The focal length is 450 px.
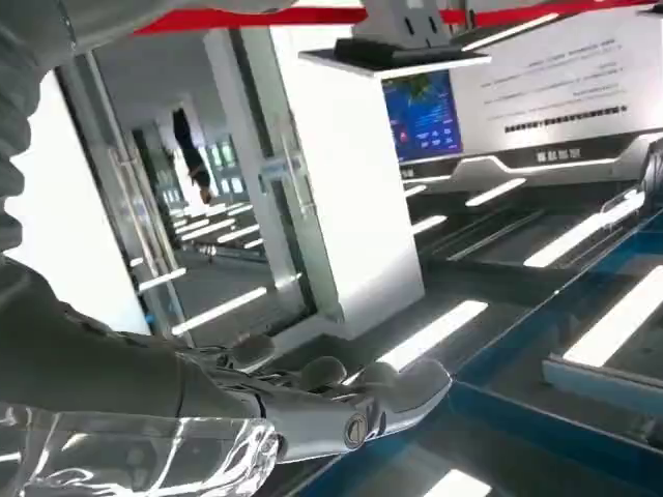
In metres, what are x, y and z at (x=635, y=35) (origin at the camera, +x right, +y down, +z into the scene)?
(3.397, -2.383, 5.029)

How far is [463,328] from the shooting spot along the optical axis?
2.929 m

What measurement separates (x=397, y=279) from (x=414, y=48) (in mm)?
2713

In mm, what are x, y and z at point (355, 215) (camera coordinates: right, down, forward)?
(187, -253, 3495)

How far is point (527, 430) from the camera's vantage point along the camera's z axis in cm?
209.7

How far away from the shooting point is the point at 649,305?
2599 mm

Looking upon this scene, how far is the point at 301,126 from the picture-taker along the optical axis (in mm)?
3189

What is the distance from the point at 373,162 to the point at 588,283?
1768 mm

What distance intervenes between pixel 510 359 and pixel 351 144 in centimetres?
189.7

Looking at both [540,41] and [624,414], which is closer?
[624,414]

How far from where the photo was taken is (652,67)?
16.421 ft

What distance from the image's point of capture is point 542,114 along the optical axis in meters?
5.946

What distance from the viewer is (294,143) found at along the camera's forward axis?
128.37 inches

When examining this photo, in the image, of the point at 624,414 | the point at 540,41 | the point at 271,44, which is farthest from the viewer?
the point at 540,41

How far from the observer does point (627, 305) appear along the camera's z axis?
8.635 ft

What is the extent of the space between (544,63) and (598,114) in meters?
0.948

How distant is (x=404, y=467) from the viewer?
2.134 metres

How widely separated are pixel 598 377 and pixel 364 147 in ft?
7.283

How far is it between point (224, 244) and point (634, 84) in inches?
194.72

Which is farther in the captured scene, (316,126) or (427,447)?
(316,126)

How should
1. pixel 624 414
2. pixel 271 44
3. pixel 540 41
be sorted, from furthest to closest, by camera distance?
pixel 540 41 > pixel 271 44 > pixel 624 414

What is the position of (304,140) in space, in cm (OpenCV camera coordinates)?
(-19.7, -77.2, 320.0)

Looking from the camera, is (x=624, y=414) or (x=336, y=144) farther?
(x=336, y=144)
